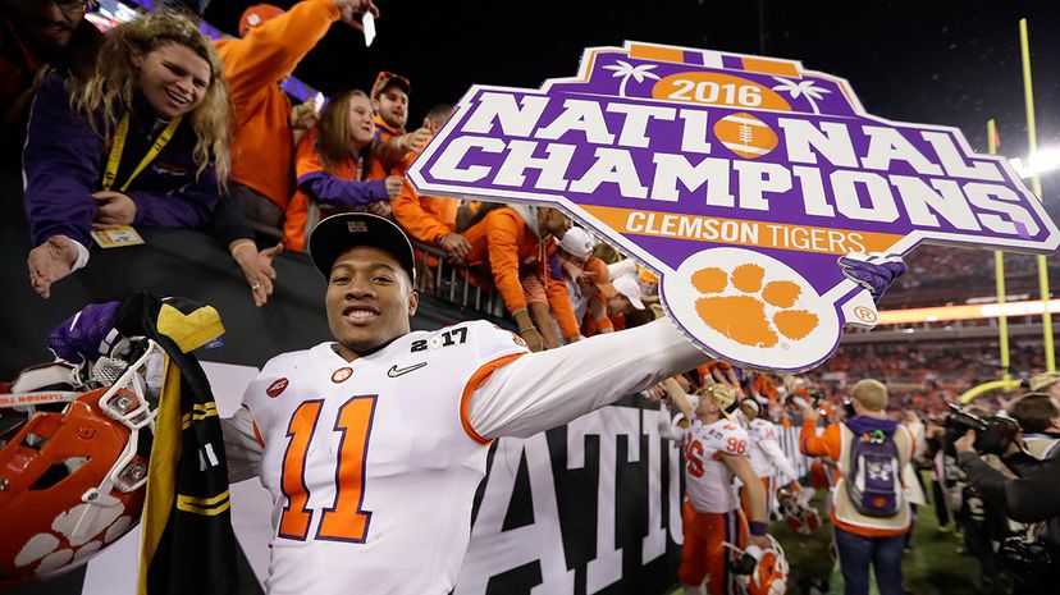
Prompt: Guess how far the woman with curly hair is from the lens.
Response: Roughly 177 cm.

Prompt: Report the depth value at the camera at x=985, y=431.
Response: Estimated at 263 cm.

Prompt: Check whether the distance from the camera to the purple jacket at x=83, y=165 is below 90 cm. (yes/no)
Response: No

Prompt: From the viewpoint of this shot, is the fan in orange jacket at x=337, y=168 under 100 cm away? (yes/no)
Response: No

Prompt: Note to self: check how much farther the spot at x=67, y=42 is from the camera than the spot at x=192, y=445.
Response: It's 33 cm farther away.

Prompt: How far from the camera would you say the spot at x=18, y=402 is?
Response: 128 cm from the camera.

